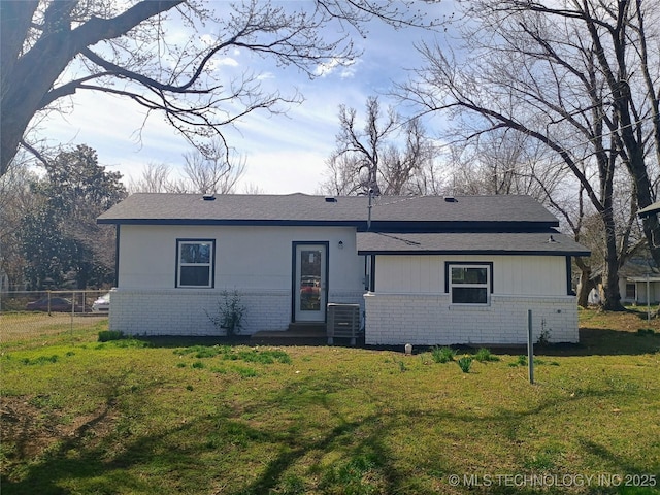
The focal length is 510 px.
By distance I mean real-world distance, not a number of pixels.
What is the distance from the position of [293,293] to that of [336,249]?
176 cm

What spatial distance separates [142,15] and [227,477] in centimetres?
565

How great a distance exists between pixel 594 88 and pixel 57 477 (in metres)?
18.5

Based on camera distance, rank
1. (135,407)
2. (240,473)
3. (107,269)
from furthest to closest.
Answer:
(107,269), (135,407), (240,473)

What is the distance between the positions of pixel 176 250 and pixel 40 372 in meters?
6.49

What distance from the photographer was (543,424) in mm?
5688

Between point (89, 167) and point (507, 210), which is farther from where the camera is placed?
point (507, 210)

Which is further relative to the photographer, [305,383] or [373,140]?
[373,140]

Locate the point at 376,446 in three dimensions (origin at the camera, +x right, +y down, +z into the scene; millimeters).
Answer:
(460, 1945, 5012)

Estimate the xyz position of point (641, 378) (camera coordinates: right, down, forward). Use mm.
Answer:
(4871, 2053, 7984)

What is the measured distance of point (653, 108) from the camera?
16.3 m

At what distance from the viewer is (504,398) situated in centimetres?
678

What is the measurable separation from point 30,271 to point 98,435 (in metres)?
33.2

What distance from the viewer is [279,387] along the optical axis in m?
7.48

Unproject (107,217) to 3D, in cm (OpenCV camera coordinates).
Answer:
(-620, -85, 1426)

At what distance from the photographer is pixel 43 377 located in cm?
779

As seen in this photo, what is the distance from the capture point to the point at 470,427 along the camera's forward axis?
18.3ft

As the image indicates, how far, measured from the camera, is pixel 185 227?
14.4 m

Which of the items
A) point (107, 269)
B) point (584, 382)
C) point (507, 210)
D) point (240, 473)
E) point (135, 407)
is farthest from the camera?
point (107, 269)

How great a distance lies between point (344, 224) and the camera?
47.4 feet

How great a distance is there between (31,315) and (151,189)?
2052cm

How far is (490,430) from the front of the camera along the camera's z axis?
5.48m
